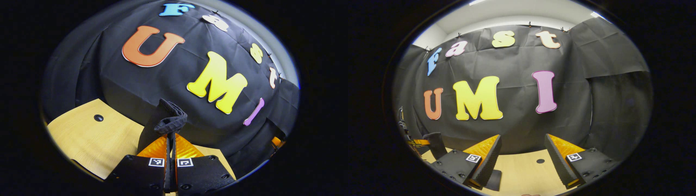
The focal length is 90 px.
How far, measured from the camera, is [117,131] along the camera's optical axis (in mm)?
334

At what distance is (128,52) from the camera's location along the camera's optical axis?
0.360 m

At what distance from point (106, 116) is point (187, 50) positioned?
1.941ft

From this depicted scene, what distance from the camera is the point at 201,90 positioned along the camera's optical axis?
43.6cm

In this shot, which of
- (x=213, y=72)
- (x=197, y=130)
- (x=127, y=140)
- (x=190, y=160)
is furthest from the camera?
(x=197, y=130)

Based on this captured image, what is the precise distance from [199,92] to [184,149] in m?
0.389

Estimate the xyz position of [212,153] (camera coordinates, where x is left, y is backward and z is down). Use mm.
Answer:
(-283, -464, 438)

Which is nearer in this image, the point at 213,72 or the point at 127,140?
the point at 127,140

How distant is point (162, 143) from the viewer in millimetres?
105

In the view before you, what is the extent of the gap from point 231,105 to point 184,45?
49.2cm

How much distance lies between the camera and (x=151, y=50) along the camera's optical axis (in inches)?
14.53

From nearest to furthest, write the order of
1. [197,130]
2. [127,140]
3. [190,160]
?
1. [190,160]
2. [127,140]
3. [197,130]

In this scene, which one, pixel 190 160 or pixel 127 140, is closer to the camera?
pixel 190 160

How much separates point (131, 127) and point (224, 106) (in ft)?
1.853

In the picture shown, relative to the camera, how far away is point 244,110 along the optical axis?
476 millimetres

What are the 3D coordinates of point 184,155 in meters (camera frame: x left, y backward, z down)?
(-0.012, -0.077, 0.069)

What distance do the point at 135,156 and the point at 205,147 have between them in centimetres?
62.4

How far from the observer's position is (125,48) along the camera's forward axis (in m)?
0.348

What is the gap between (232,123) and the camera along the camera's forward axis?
19.72 inches

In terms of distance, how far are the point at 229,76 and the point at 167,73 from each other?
355mm

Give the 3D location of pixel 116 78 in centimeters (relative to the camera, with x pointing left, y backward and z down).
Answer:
(31.7, -39.9, -13.7)

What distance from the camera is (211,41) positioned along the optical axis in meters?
0.355
